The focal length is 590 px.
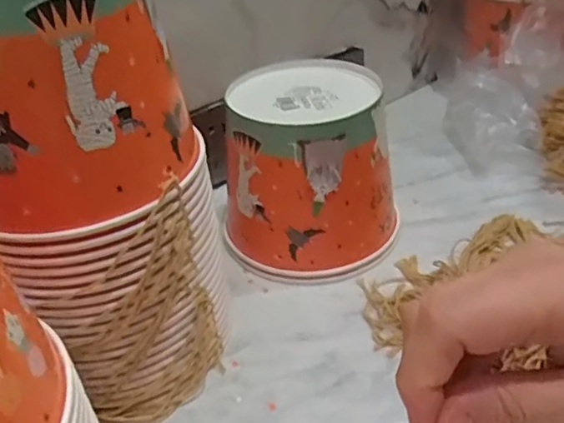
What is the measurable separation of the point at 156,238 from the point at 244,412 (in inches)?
5.55

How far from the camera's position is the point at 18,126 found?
0.294m

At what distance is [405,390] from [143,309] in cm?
21.1

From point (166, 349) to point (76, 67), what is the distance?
193mm

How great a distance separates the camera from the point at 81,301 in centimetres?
35.3

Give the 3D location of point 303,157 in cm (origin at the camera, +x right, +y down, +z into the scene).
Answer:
(1.6, -4.1, 44.8)

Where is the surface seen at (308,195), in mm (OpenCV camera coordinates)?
(21, -13, 462)

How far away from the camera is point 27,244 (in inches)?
12.94

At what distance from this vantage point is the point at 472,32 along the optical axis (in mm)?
736

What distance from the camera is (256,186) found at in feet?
1.565

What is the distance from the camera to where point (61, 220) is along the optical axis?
1.060 ft

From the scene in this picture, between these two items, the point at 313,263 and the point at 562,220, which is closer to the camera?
the point at 313,263

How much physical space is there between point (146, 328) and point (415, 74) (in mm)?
560

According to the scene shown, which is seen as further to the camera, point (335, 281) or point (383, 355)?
point (335, 281)

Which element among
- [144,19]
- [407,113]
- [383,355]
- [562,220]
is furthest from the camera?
[407,113]

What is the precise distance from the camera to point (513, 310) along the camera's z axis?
193 mm

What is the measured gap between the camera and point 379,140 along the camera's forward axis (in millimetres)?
474

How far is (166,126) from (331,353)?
210mm

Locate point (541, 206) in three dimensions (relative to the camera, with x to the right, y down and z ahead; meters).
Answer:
(0.252, -0.005, 0.571)

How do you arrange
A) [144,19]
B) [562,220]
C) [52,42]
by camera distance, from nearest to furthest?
[52,42], [144,19], [562,220]

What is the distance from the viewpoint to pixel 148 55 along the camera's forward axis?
322 mm
